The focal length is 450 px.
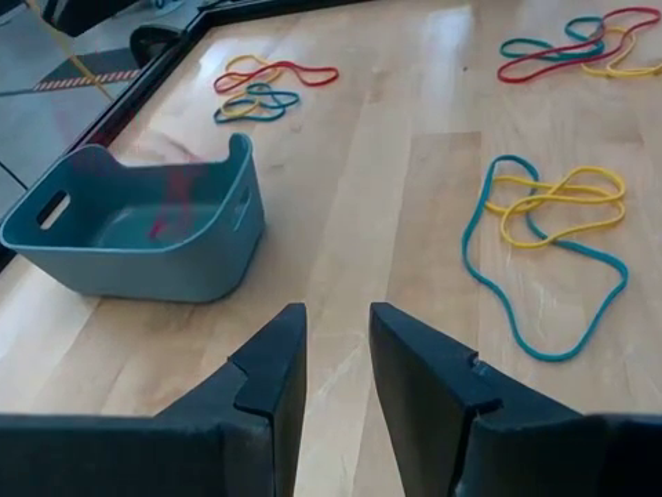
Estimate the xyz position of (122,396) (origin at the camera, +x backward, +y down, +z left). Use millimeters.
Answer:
(-233, 81, 114)

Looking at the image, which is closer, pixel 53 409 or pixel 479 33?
pixel 53 409

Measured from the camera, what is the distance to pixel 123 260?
22.8 cm

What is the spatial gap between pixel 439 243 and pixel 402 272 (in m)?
0.029

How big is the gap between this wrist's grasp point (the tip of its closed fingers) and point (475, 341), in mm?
129

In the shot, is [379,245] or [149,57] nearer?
[379,245]

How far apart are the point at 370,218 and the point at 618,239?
134 mm

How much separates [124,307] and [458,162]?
241mm

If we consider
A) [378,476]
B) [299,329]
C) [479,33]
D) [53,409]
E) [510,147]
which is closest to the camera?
[299,329]

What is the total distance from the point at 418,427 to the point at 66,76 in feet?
12.851

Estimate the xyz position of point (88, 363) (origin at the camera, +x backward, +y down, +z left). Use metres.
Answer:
(-0.252, 0.068, 0.143)

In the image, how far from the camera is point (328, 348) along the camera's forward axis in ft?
0.755

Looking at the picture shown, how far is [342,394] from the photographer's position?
0.696 feet

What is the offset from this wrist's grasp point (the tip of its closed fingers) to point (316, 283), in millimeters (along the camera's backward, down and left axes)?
(-152, 0, 11)

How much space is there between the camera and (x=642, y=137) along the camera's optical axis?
11.47 inches

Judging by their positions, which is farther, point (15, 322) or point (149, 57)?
point (149, 57)

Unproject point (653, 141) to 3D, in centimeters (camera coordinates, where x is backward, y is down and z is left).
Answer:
(-28.6, -6.5, -19.6)

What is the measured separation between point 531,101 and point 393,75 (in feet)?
0.408

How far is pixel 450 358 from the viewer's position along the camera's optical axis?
0.077 metres

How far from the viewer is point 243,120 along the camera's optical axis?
1.348 feet

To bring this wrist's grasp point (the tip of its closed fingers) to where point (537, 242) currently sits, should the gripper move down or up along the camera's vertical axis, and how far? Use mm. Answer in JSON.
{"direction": "up", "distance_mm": 23}

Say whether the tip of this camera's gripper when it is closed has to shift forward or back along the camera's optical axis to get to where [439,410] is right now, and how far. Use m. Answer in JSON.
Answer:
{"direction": "back", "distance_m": 0.040}

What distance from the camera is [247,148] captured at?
0.262 metres

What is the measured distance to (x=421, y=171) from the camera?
31.0 centimetres

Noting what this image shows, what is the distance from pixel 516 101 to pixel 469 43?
10.9 cm

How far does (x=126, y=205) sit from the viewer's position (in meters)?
0.337

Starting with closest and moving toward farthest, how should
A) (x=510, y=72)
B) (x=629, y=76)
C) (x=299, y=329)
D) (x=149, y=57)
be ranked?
(x=299, y=329), (x=629, y=76), (x=510, y=72), (x=149, y=57)
